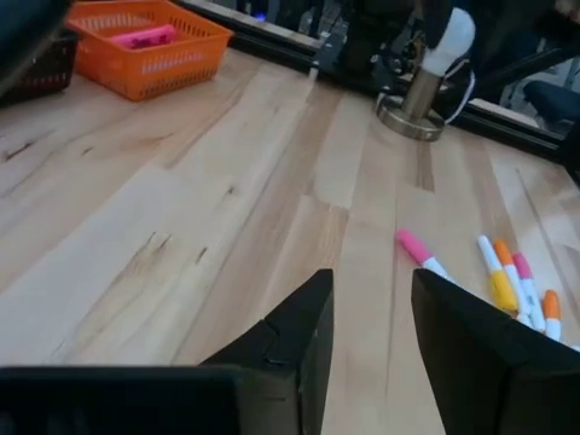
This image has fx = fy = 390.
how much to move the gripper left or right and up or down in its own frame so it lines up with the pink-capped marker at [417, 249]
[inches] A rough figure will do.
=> 2 inches right, 3 inches down
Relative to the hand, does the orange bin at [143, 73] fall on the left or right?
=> left
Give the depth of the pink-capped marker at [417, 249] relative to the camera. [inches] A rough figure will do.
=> approximately 13 inches
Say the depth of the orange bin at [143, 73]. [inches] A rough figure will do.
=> approximately 15 inches
